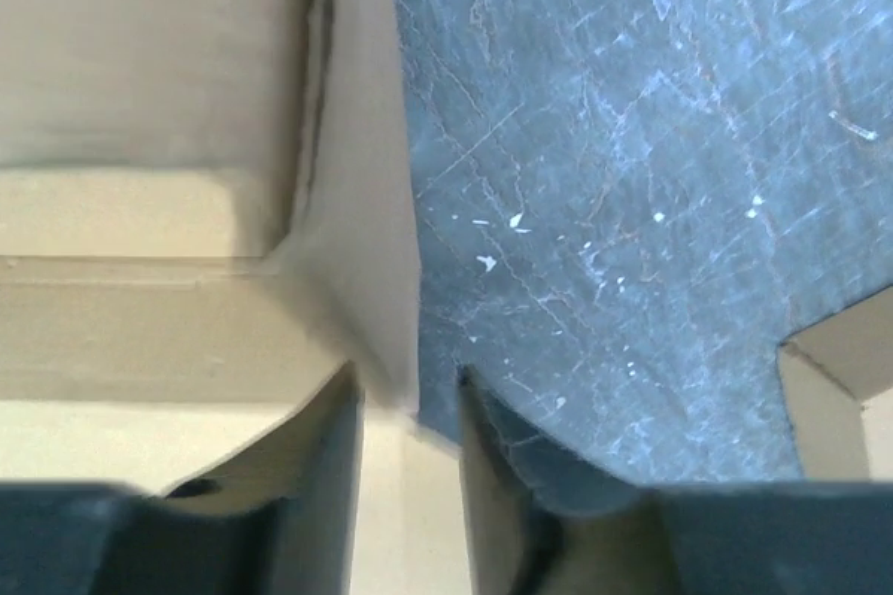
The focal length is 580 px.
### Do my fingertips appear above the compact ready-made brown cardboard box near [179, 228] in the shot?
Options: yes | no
no

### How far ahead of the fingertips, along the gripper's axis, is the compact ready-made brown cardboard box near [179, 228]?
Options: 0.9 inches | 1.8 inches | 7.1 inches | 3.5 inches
3.5 inches

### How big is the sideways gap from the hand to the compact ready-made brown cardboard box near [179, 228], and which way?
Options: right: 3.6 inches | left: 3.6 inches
left: 3.6 inches

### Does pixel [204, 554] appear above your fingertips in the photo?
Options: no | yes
no

